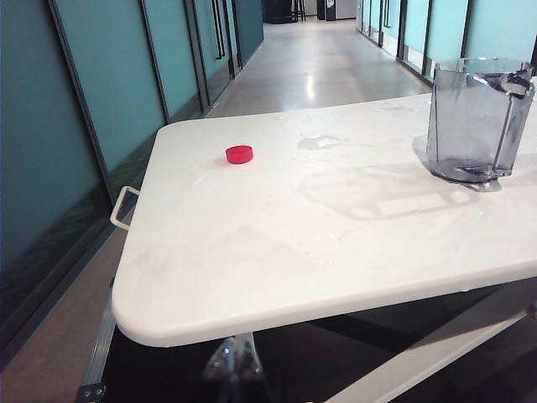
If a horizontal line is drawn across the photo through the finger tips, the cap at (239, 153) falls above it.
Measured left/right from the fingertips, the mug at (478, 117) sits 17.6 centimetres to the right.
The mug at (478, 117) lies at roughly 31.9 centimetres from the camera.
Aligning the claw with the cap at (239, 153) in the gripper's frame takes 3.8 centimetres to the left and 9.0 centimetres down.
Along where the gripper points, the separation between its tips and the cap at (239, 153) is 36.2 centimetres.
